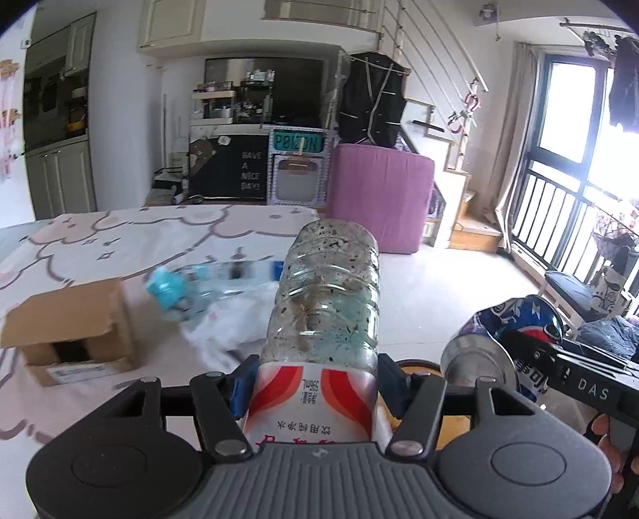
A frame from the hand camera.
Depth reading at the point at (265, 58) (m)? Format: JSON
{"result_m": 1.86}
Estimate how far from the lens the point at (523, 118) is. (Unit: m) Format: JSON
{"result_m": 2.03}
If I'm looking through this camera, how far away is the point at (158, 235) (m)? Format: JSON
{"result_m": 0.50}
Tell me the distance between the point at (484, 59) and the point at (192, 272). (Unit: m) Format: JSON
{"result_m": 3.25}
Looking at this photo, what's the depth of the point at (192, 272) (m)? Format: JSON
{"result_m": 0.30}
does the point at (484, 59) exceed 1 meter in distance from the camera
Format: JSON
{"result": true}
